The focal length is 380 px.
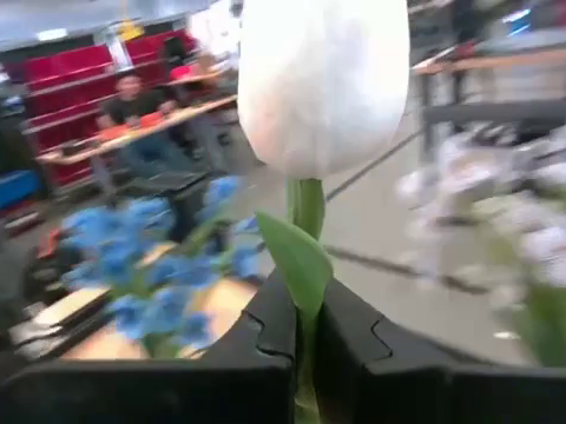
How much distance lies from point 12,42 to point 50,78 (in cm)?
51.1

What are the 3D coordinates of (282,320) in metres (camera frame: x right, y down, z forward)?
(0.000, 0.020, 0.071)

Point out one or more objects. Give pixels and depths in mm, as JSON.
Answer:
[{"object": "smooth white tulip", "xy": [324, 81], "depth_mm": 82}]

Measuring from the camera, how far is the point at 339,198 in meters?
2.966

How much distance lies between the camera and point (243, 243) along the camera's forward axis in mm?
367

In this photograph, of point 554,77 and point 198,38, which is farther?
point 198,38

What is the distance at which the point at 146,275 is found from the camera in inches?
12.87

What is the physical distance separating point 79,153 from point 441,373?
10.506ft

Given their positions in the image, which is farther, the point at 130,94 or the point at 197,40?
the point at 197,40

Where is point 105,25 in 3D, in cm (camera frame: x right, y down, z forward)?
(-196.7, -206.7, 414.2)

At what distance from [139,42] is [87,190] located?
1.777m

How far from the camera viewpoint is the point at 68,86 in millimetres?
3816

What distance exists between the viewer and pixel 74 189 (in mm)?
3959

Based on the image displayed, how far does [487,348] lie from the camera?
150.2 cm

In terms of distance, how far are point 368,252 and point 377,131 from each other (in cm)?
223.1

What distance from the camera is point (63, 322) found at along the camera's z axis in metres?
0.705

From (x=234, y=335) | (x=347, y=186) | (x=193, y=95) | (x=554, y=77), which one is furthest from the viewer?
(x=193, y=95)

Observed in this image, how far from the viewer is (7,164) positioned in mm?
3693
